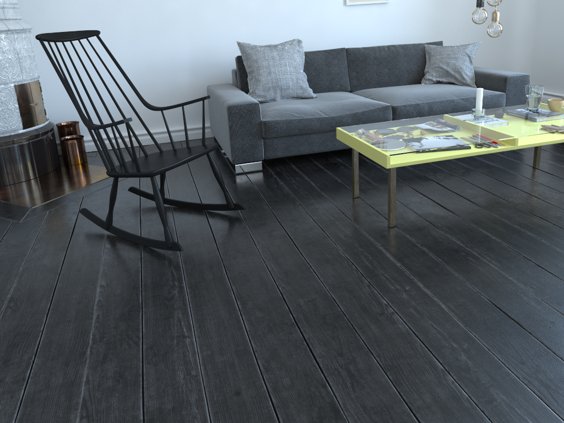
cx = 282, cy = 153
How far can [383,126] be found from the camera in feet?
37.1

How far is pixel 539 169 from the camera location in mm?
3063

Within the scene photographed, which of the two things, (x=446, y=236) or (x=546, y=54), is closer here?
(x=446, y=236)

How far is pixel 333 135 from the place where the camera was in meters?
3.40

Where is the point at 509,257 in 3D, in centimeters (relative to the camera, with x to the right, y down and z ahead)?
(96, 44, 204)

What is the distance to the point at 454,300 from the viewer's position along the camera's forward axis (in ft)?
5.80

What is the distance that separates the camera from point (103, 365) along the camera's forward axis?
1.54 m

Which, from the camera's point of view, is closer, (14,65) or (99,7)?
(14,65)

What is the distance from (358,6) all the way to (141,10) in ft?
6.25

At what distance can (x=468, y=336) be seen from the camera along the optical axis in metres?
1.58

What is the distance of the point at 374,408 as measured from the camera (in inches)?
51.7

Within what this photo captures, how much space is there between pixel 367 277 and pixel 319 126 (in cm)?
153

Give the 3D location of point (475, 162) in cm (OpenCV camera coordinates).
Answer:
(130, 6, 327)

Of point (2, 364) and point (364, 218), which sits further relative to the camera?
point (364, 218)

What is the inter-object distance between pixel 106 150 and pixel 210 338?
1092 millimetres

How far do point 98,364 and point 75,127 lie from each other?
8.78ft

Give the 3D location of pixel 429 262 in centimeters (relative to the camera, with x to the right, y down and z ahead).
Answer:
(62, 46, 204)

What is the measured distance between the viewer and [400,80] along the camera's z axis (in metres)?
4.21

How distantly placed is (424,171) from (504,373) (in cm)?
182

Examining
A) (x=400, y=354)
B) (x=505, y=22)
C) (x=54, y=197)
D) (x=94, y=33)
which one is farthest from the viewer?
(x=505, y=22)

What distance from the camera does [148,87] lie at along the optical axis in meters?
4.08

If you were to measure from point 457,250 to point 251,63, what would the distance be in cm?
216

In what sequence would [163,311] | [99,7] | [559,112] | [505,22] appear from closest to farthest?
[163,311] < [99,7] < [505,22] < [559,112]
